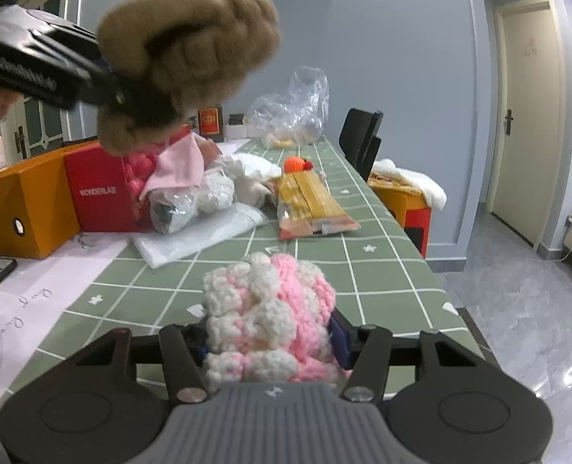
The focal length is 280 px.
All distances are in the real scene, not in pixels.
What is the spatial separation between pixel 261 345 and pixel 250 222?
0.817ft

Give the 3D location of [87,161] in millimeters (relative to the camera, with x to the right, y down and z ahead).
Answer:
(-279, -103, 321)

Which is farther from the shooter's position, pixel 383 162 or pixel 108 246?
pixel 383 162

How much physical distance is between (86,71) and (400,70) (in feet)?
4.336

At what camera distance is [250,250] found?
0.293 m

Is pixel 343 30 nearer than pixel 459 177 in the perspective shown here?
Yes

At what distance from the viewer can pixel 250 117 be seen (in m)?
0.865

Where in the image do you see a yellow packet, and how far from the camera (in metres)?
(311, 206), 0.312 metres

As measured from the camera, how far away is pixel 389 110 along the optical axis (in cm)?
115.0

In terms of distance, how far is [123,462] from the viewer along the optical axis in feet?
0.101

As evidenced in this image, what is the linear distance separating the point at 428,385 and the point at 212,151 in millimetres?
389

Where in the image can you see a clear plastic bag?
[292,107]

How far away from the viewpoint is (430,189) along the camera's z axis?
3.211 feet

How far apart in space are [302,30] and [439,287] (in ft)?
3.976

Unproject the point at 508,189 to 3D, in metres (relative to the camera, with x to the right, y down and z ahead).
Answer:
(2.069, -0.419, 2.024)

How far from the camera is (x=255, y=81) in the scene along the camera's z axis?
3.634 feet

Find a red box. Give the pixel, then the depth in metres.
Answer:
(98, 191), 0.339 metres

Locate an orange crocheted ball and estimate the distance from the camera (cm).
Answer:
(294, 164), 50.7 cm

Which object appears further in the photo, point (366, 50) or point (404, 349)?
point (366, 50)

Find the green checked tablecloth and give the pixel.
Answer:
(376, 278)

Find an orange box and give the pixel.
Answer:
(22, 210)

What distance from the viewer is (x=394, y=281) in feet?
0.753

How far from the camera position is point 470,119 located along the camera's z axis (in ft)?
3.725
